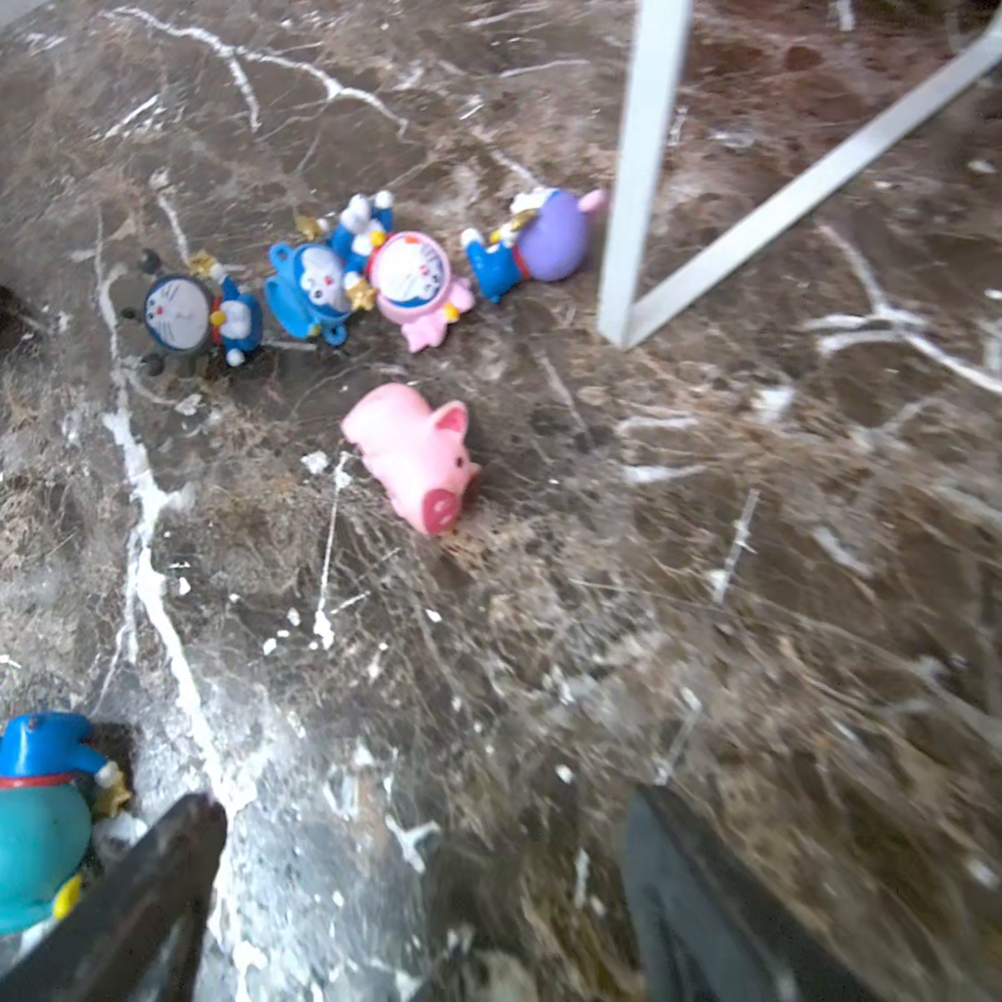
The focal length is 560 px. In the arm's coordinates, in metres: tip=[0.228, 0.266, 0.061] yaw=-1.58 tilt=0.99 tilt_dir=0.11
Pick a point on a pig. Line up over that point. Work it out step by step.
Pig: at (407, 440)
Spot straight below the gripper: (462, 823)
Gap right in the picture ≈ -0.011 m
Gap up in the picture ≈ 0.088 m
Picture right, in the arm's axes = (cos(yaw), sin(yaw)) = (cos(-1.58), sin(-1.58)) = (-0.009, -1.000)
Picture up, in the arm's axes = (-sin(yaw), cos(yaw)) = (1.000, -0.009)
Move = gap right × picture right + gap up × picture up = -0.011 × (-0.009, -1.000) + 0.088 × (1.000, -0.009) = (0.088, 0.010) m
Target = tip + move = (0.228, 0.266) + (0.088, 0.010) = (0.316, 0.276) m
Length of the move = √(0.088² + 0.010²) = 0.089 m
Lined up to begin with (within 0.02 m)? 0.089 ≥ 0.02, so no
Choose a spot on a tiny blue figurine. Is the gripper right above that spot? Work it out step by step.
Tiny blue figurine: at (312, 304)
Spot straight below the gripper: (462, 823)
Gap right in the picture ≈ -0.048 m
Gap up in the picture ≈ 0.152 m
Picture right, in the arm's axes = (cos(yaw), sin(yaw)) = (cos(-1.58), sin(-1.58)) = (-0.009, -1.000)
Picture up, in the arm's axes = (-sin(yaw), cos(yaw)) = (1.000, -0.009)
Move = gap right × picture right + gap up × picture up = -0.048 × (-0.009, -1.000) + 0.152 × (1.000, -0.009) = (0.152, 0.047) m
Target = tip + move = (0.228, 0.266) + (0.152, 0.047) = (0.380, 0.313) m
Length of the move = √(0.152² + 0.047²) = 0.159 m
Lined up (within 0.02 m)? 0.159 ≥ 0.02, so no
